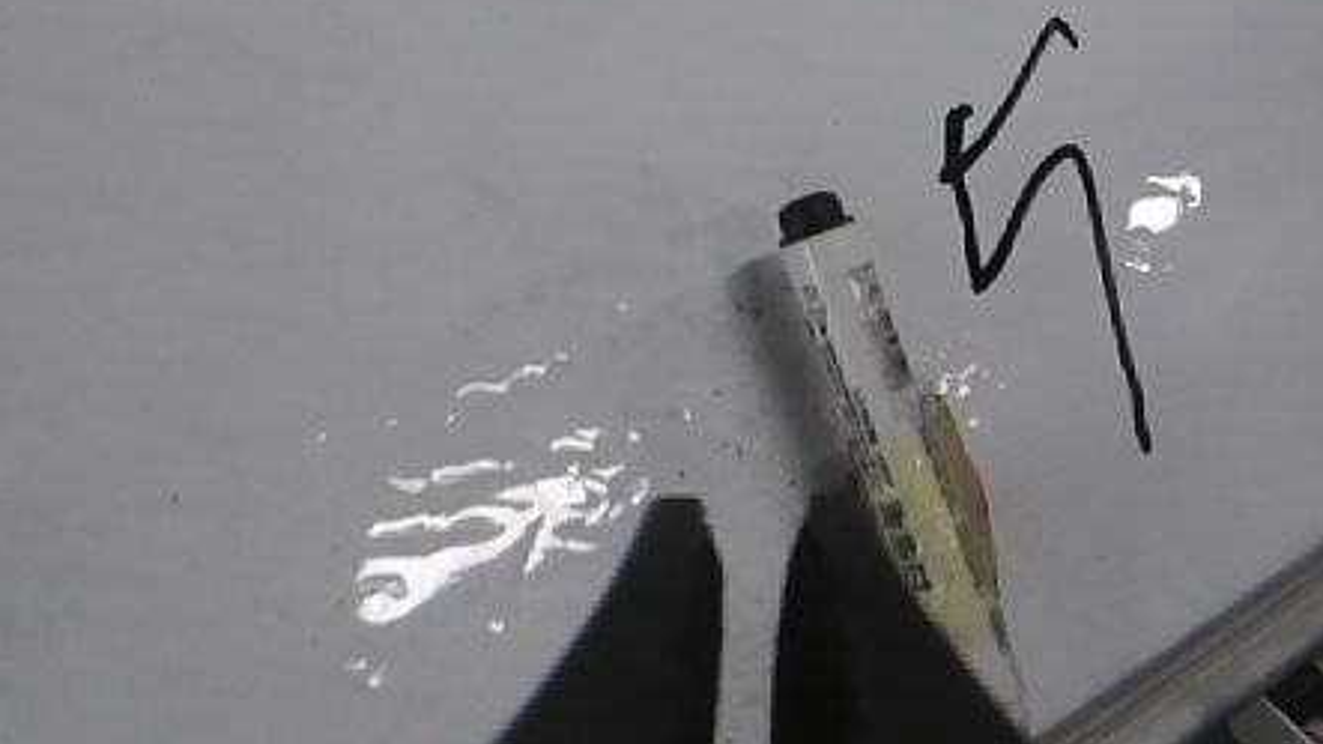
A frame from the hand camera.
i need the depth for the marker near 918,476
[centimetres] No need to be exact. 28 centimetres
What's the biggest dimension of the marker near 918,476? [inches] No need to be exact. 5 inches
